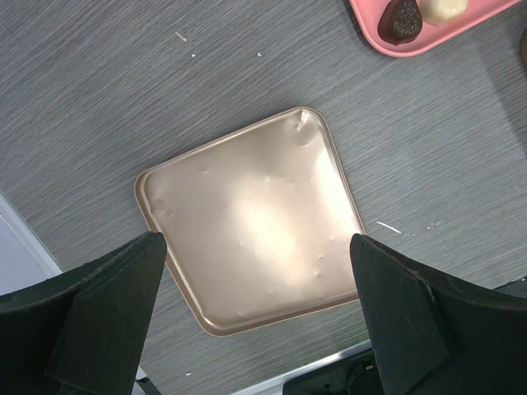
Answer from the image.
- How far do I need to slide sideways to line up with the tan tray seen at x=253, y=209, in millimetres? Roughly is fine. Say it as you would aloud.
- Left six millimetres
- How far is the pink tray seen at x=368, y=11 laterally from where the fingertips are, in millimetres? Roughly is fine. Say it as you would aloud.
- Right eighty-four millimetres
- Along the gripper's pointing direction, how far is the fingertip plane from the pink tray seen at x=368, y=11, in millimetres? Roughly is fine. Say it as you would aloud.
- One hundred eighty-three millimetres
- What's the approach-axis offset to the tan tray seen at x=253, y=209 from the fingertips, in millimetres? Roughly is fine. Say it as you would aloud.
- One hundred three millimetres
